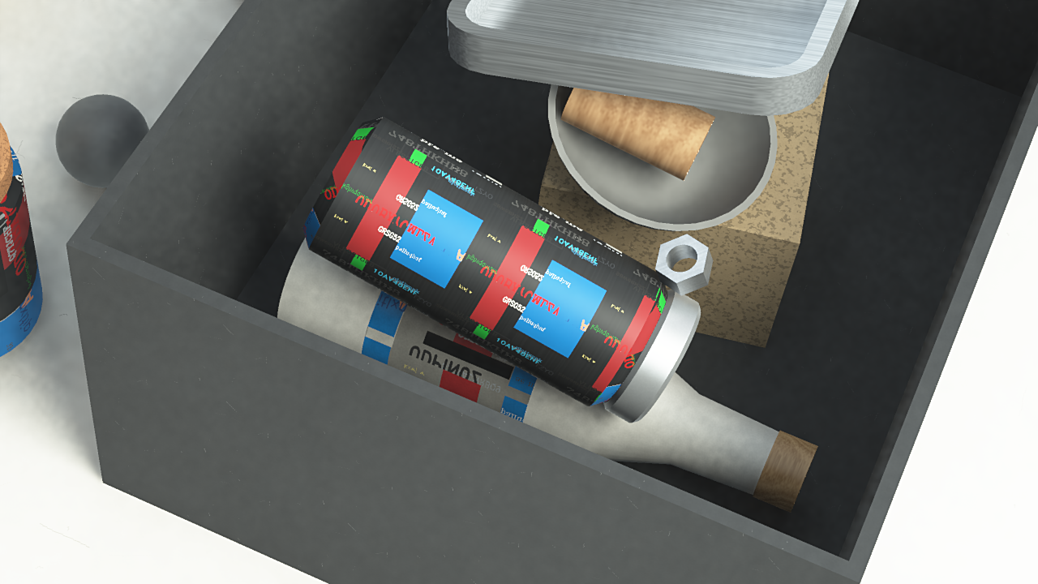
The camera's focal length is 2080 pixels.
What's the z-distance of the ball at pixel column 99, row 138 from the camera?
93.2cm
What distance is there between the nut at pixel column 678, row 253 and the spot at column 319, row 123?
21.0cm
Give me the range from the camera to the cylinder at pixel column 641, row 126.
84.4cm
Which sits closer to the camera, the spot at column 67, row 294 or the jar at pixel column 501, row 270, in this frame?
the jar at pixel column 501, row 270
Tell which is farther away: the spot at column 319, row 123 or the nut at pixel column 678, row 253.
the spot at column 319, row 123
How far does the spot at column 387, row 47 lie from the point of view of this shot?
100.2cm
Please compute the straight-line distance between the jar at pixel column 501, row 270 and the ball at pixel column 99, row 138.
23.4cm
